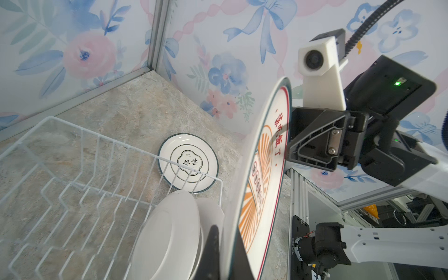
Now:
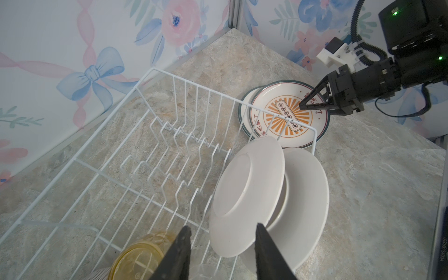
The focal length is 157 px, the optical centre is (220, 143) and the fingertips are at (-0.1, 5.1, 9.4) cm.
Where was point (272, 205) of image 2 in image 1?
[191, 264]
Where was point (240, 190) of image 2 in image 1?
[162, 253]
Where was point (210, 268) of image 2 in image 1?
out of view
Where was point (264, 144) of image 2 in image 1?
[183, 199]
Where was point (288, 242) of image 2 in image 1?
out of view
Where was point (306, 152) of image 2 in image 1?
[214, 203]
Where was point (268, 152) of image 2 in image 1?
[186, 209]
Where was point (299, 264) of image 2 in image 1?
out of view
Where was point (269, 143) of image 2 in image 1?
[187, 199]
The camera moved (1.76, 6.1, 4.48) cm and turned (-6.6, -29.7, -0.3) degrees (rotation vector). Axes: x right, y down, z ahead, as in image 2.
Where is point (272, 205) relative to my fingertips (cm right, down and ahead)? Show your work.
In image 1: (191, 264)
Lens distortion: small, but non-square pixels can throw off triangulation
Depth ≈ 16.7 cm
Right of the camera ≈ 5.6 cm
Down from the camera ≈ 6.1 cm
From the fingertips = (right, down, depth) - fingertips = (5.6, 6.1, 16.7) - (-0.1, 5.1, 9.4) = (5.7, 1.0, 7.3) cm
Between the fingers? no
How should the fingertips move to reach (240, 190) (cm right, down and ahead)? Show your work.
In image 1: (162, 253)
Lens distortion: small, but non-square pixels can throw off triangulation
Depth ≈ 20.9 cm
Right of the camera ≈ 2.6 cm
Down from the camera ≈ 5.8 cm
From the fingertips = (right, down, depth) - fingertips = (2.6, 5.8, 20.9) - (-0.1, 5.1, 9.4) = (2.7, 0.7, 11.5) cm
Between the fingers? no
